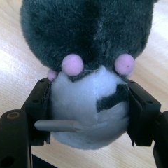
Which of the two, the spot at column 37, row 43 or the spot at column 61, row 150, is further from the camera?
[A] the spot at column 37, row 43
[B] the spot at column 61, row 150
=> [B] the spot at column 61, row 150
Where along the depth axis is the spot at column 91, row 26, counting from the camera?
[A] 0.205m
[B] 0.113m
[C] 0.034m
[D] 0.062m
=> [D] 0.062m
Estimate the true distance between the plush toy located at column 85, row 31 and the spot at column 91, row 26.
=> 0.003m
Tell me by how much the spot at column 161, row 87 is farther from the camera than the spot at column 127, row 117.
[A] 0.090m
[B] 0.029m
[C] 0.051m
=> [A] 0.090m
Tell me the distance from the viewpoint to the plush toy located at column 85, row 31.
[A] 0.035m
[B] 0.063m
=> [B] 0.063m
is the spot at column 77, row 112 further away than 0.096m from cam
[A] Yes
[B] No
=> [B] No
